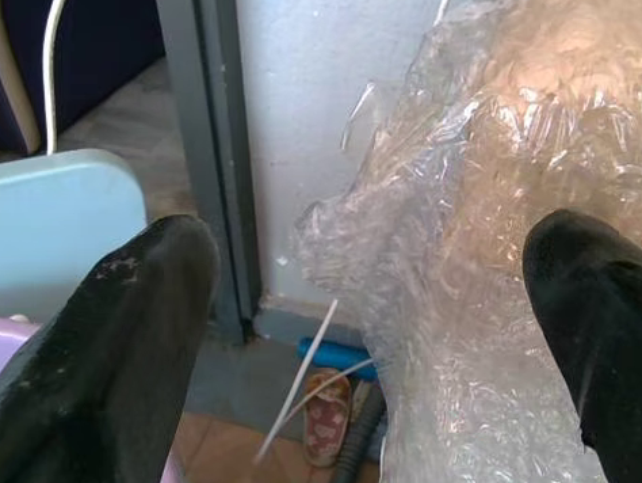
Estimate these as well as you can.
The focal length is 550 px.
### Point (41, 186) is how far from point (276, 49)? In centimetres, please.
43.5 cm

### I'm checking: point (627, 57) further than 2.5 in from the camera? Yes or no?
yes

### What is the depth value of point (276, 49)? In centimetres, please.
Roughly 73.4 cm.

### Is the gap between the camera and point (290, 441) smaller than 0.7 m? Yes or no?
no

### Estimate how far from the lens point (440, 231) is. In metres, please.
Its depth is about 0.128 m.

